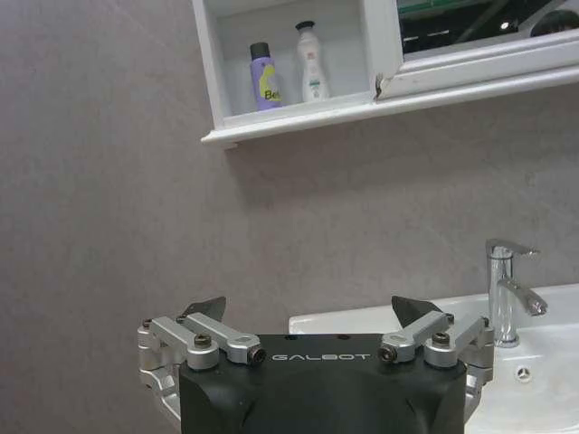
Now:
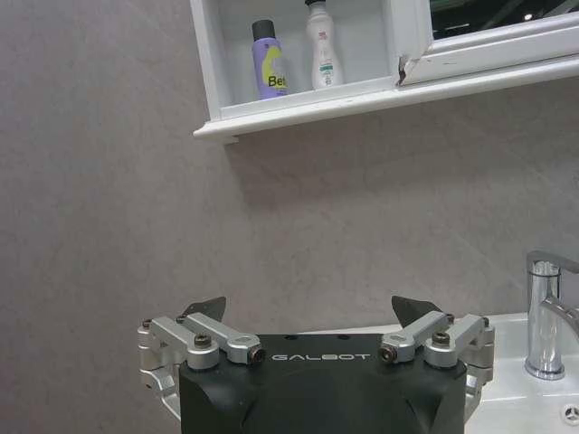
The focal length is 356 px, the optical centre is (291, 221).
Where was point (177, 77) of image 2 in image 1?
[182, 90]
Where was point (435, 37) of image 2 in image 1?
[407, 56]
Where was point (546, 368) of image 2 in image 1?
[504, 338]
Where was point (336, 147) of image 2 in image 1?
[323, 152]
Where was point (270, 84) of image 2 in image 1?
[267, 97]
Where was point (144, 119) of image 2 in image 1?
[151, 127]
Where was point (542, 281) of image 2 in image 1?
[498, 263]
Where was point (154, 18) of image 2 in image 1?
[161, 38]
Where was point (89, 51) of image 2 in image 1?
[101, 66]
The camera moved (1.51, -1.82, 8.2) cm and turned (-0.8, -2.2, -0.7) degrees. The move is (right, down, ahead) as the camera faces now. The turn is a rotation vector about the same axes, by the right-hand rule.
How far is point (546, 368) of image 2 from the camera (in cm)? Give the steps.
Same point in image 1: (504, 338)
Lens distortion: small
Corrected for the turn = (504, 338) rotated by (0.8, 2.2, 0.7) degrees = (521, 338)
Shift in y = 338 - 368 = -30 px
Pixels from centre = 338 - 221 = 117 px
Depth = (focal length * move down - pixels from centre * move ahead) / shift = (356 * (-1.82) - 117 * 8.2) / (-30) = (-647.92 - 959.4) / (-30) = -1607.32 / (-30) = 53.6 cm
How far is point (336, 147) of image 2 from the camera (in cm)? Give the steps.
Same point in image 1: (323, 152)
Lens distortion: small
Corrected for the turn = (323, 152) rotated by (0.8, 2.2, 0.7) degrees = (338, 147)
Shift in x = 338 - 336 = 2 px, too small to triangulate
Depth ~ 60.7 cm
